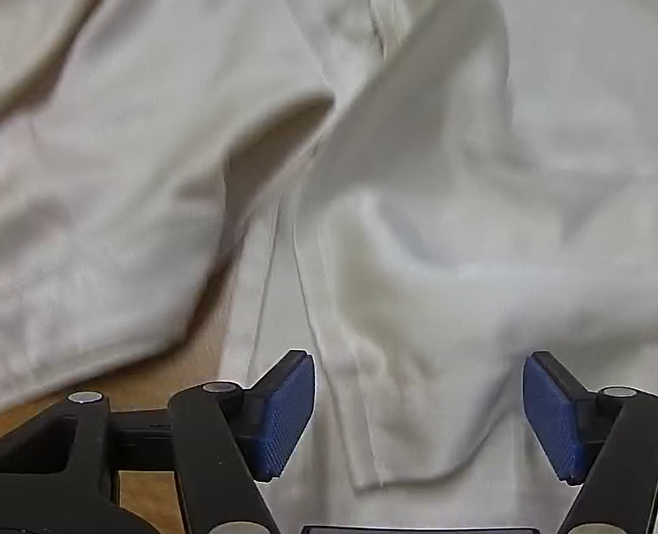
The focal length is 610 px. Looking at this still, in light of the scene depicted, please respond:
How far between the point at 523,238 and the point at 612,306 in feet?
0.124

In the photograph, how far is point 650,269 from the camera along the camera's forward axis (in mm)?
188

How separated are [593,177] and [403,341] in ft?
0.300

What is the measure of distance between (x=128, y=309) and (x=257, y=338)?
0.042m

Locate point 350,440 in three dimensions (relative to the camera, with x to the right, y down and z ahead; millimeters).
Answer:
(5, 52, 179)

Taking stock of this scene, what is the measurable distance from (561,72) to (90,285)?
0.606 feet

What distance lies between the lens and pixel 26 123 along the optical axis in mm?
208

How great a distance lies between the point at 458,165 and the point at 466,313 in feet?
0.173

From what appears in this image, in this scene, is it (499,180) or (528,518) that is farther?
(499,180)

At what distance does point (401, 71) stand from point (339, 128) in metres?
0.028

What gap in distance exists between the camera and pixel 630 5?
0.223 meters

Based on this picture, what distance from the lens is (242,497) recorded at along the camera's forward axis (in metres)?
0.073

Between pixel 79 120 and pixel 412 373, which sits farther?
pixel 79 120

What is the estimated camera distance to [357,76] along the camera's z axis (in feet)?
0.704

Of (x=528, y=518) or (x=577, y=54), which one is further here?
(x=577, y=54)

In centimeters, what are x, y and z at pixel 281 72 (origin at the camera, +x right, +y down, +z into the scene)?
(-1.7, -6.5, 19.9)

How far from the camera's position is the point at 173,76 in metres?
0.212

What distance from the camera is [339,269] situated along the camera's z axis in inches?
7.64

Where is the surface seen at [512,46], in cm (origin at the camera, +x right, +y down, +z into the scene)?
(6.8, -8.3, 21.2)

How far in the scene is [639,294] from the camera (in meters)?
0.186

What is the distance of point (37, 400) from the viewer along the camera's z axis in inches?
7.48
